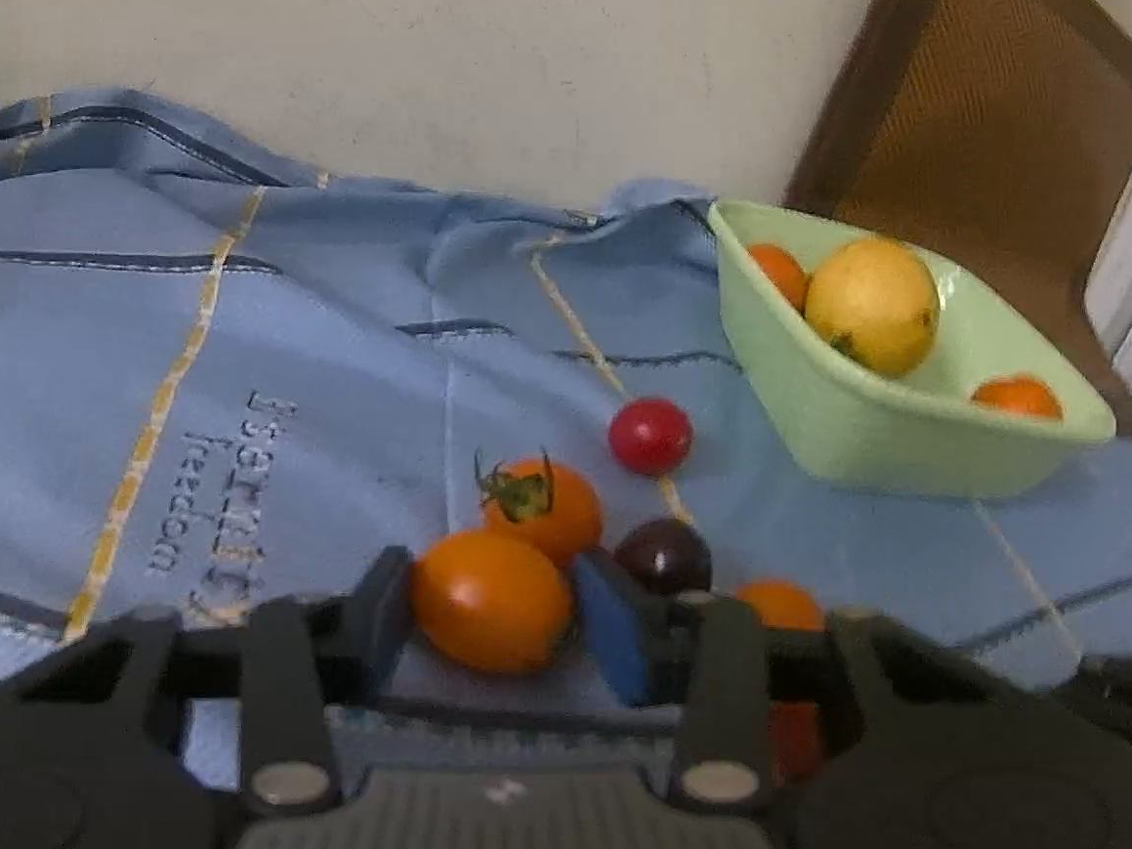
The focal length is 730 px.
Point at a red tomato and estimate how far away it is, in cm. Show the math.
Pixel: (651, 432)
Edge pixels: (608, 436), (691, 436)
Size in the image = 691 - 608 = 83 px
Actual size ≈ 2.6 cm
Depth = focal length · actual size / size in the image = 730 · 2.6 / 83 = 22.9 cm
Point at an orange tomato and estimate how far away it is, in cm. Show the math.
Pixel: (488, 600)
Edge pixels: (412, 576), (567, 627)
Size in the image = √((567 - 412)² + (627 - 576)²) = 163 px
Actual size ≈ 3.2 cm
Depth = focal length · actual size / size in the image = 730 · 3.2 / 163 = 14.3 cm
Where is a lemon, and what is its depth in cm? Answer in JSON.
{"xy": [874, 309], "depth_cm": 27.5}
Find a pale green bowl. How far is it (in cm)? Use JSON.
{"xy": [853, 427], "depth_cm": 22.8}
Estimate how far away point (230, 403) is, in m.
0.204
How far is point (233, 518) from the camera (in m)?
0.171
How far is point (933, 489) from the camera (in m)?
0.252
